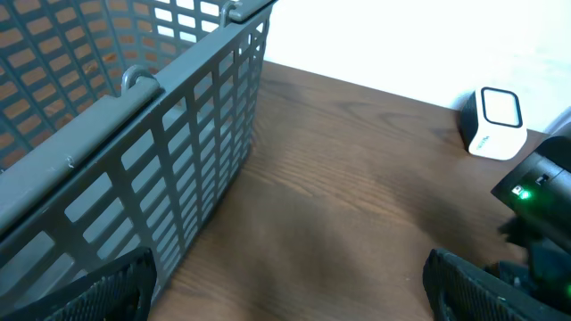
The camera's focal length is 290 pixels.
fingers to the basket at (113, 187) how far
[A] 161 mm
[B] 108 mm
[B]
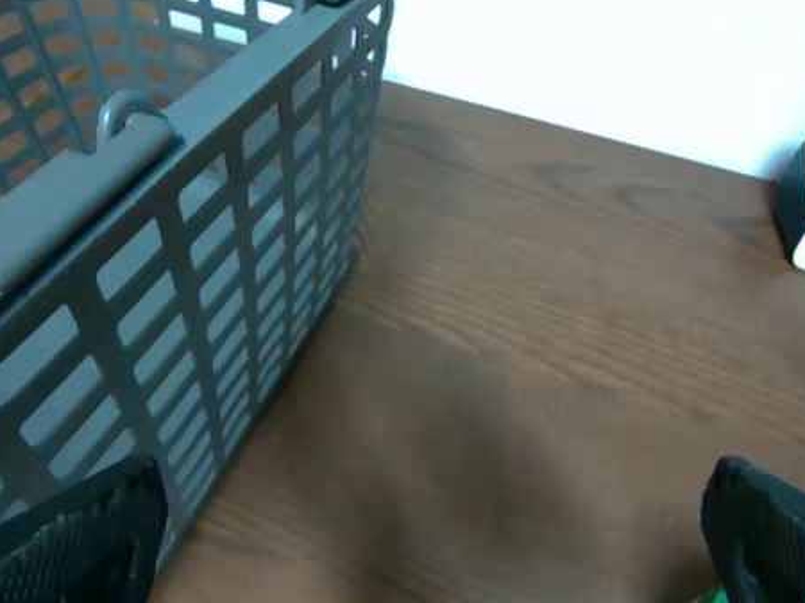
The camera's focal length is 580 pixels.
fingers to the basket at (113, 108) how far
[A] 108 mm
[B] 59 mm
[A]
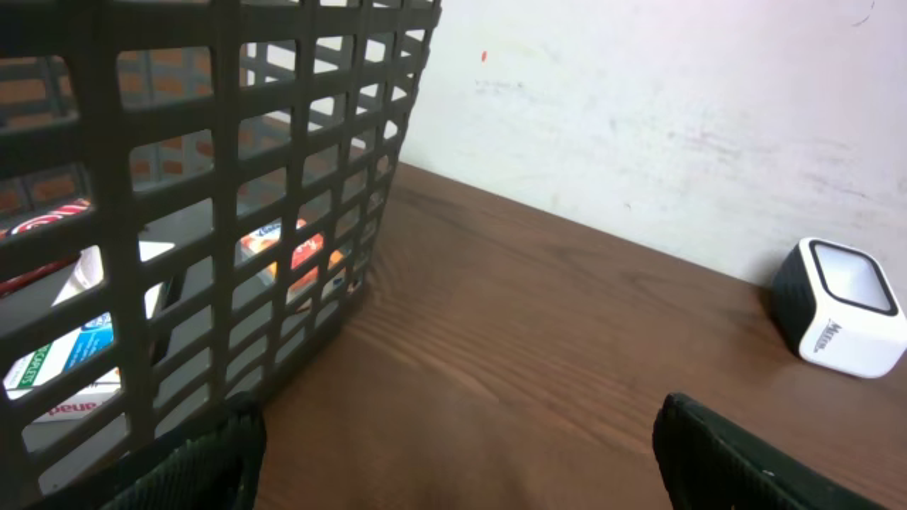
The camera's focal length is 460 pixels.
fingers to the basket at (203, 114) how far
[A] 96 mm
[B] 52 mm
[A]
